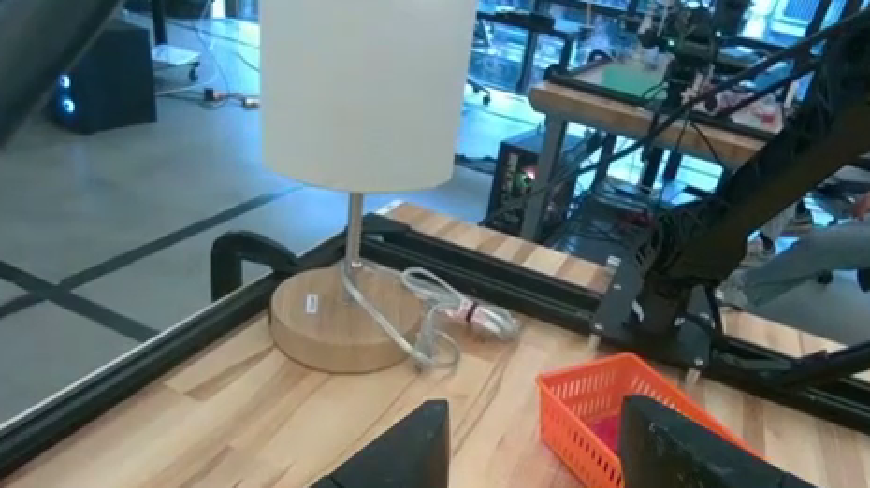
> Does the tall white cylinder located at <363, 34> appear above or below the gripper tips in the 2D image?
In the 2D image, the tall white cylinder located at <363, 34> is above the gripper tips.
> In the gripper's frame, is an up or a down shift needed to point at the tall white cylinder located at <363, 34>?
It's up.
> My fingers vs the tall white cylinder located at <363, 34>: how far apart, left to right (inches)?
My estimate is 3.7 in left.
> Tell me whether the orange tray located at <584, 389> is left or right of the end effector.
right
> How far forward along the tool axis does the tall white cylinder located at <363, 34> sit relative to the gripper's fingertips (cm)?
Estimated 34.9 cm.
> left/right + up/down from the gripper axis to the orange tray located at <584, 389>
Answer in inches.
Move the gripper 2.9 in right and 7.0 in down.
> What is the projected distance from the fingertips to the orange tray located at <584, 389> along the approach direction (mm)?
373 mm forward.
